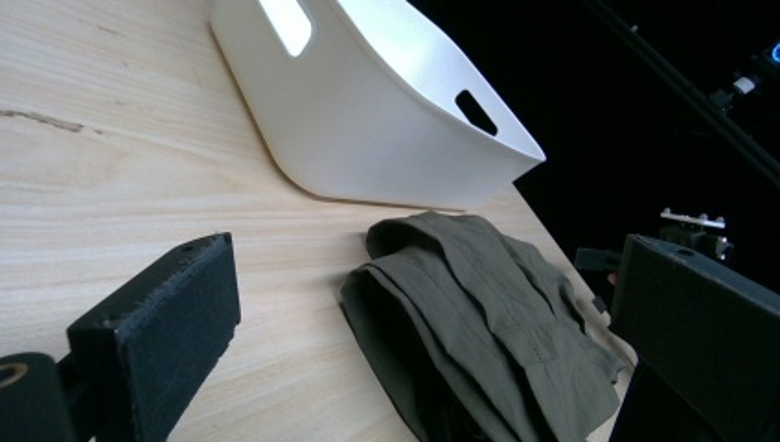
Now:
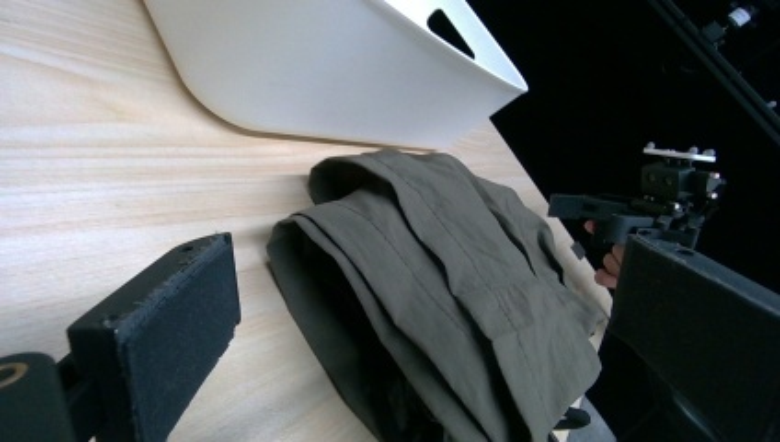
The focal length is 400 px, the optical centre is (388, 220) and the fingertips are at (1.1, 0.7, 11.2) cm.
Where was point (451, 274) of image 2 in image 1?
[489, 315]
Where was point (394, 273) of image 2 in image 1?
[445, 312]
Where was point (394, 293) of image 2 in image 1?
[445, 328]
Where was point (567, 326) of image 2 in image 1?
[588, 366]
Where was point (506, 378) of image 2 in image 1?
[537, 399]
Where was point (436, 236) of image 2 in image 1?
[475, 284]
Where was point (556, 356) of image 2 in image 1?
[578, 388]
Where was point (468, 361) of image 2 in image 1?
[505, 385]
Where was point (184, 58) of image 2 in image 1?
[276, 140]
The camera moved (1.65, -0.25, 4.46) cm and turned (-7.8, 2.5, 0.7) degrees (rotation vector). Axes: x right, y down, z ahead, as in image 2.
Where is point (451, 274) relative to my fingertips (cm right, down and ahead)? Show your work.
Match in image 1: (489, 315)
Lens distortion: small
Corrected for the turn = (489, 315) rotated by (7.8, -2.5, -0.7) degrees = (469, 257)
Shift in x = 469 − 451 = 18 px
Pixels from centre = 469 − 388 = 81 px
Depth = (focal length × move right − pixels from centre × move ahead) / shift = (400 × 1.65 − 81 × 4.46) / 18 = (660 − 361.26) / 18 = 298.74 / 18 = 16.6 cm
Right of the camera = (x − centre x) × depth / focal length = (451 − 388) × 16.6 / 400 = 2.6 cm
Down from the camera = (y − centre y) × depth / focal length = (274 − 220) × 16.6 / 400 = 2.2 cm
Offset = (right, down, depth) − fingertips = (2.6, 2.2, 16.6) − (1.1, 0.7, 11.2) = (1.5, 1.5, 5.4) cm
Between the fingers? no
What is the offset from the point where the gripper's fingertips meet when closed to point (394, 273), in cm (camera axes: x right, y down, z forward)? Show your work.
Match in image 1: (445, 312)
Lens distortion: small
Corrected for the turn = (445, 312) rotated by (7.8, -2.5, -0.7) degrees = (427, 255)
Shift in x = 427 − 394 = 33 px
Pixels from centre = 427 − 388 = 39 px
Depth = (focal length × move right − pixels from centre × move ahead) / shift = (400 × 1.65 − 39 × 4.46) / 33 = (660 − 173.94) / 33 = 486.06 / 33 = 14.7 cm
Right of the camera = (x − centre x) × depth / focal length = (394 − 388) × 14.7 / 400 = 0.2 cm
Down from the camera = (y − centre y) × depth / focal length = (273 − 220) × 14.7 / 400 = 1.9 cm
Offset = (right, down, depth) − fingertips = (0.2, 1.9, 14.7) − (1.1, 0.7, 11.2) = (-0.9, 1.2, 3.5) cm
Between the fingers? no
